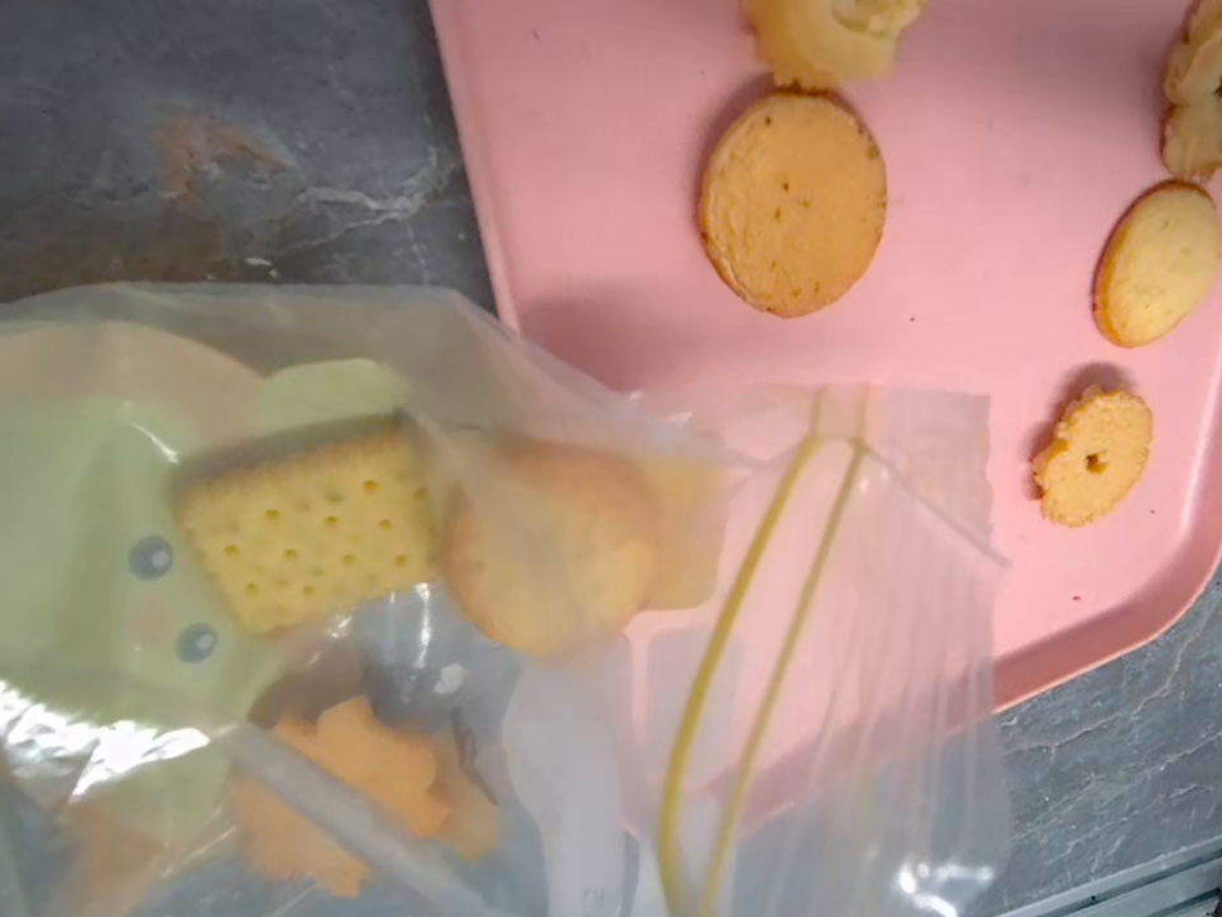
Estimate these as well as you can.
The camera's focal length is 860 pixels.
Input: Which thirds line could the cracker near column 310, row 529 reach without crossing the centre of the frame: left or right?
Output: Left
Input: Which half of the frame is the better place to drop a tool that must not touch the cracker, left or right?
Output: Right
